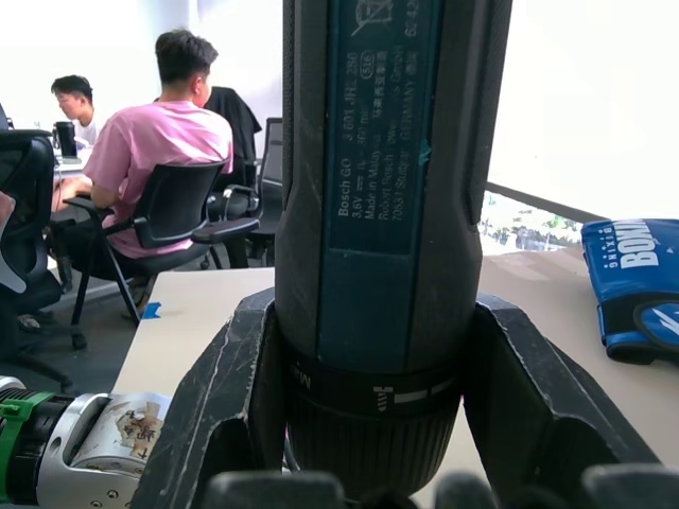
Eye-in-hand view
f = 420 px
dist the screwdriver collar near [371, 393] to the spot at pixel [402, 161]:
39 mm.
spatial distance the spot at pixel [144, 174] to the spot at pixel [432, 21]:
1541 mm.
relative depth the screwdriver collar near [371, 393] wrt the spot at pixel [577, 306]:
-495 mm.
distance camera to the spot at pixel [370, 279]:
65 mm.
